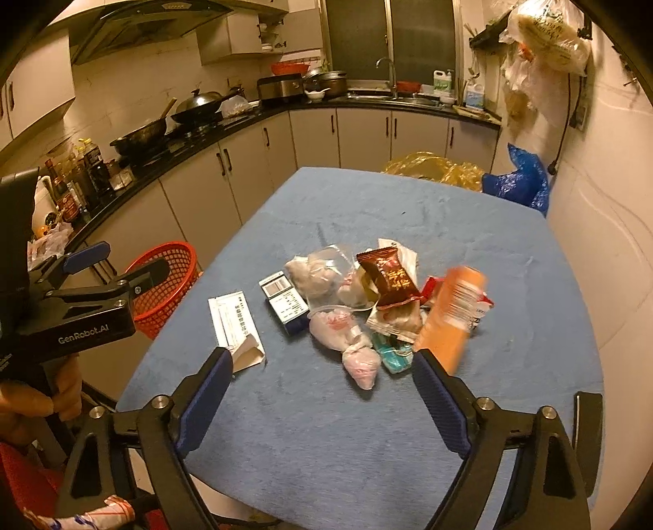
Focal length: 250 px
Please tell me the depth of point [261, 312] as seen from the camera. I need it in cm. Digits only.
32.8

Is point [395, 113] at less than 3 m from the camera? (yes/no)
Yes

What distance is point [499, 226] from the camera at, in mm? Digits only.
425

